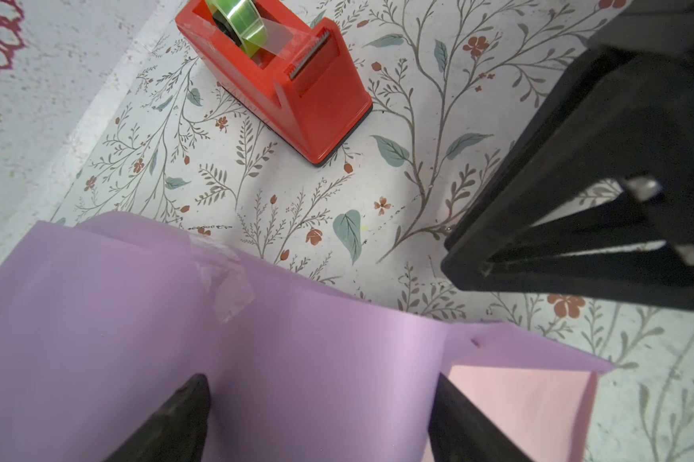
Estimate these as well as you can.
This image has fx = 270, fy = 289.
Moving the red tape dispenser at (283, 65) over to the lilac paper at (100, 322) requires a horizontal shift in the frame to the left.
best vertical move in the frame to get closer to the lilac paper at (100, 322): up
